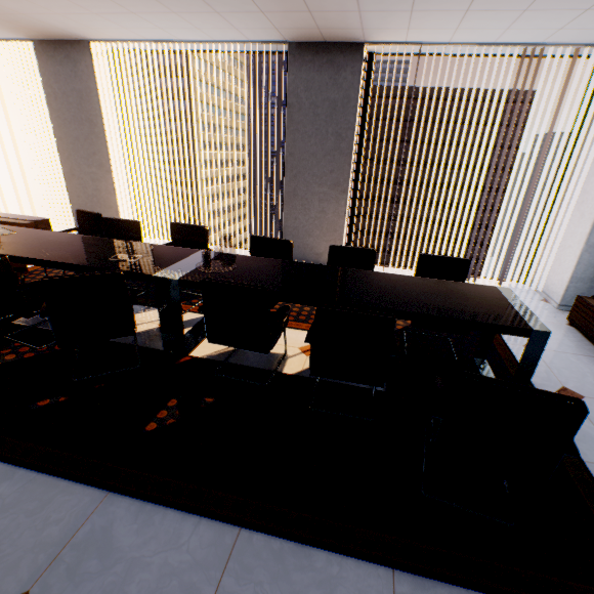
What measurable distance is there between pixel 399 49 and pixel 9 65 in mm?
112745

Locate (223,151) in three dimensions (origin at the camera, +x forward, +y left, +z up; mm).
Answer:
(74970, 16302, 32866)

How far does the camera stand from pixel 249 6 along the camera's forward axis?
3352mm

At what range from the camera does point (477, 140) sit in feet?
168

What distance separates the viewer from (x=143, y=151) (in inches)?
2648

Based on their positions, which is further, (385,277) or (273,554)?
(385,277)

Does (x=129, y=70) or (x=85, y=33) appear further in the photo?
(x=129, y=70)

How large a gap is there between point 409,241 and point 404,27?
196ft

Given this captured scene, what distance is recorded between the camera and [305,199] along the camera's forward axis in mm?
5066

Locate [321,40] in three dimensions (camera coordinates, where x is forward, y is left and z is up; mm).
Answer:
(4194, -315, 3241)

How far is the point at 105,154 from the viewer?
558cm

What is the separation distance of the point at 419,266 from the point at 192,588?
2.92 meters

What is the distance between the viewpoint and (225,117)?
73762mm

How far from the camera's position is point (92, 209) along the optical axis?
6055 millimetres

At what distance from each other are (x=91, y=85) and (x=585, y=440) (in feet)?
24.1

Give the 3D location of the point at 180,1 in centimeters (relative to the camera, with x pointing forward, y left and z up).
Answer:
(336, 115, 295)

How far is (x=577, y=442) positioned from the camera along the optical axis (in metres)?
2.21

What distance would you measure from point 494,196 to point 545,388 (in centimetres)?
6177

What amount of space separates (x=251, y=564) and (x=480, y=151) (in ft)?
207

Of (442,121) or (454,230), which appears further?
(454,230)

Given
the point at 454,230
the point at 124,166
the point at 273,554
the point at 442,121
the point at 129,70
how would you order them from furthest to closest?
1. the point at 129,70
2. the point at 454,230
3. the point at 442,121
4. the point at 124,166
5. the point at 273,554

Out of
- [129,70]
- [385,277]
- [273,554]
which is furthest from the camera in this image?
[129,70]

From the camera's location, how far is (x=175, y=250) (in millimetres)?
3327
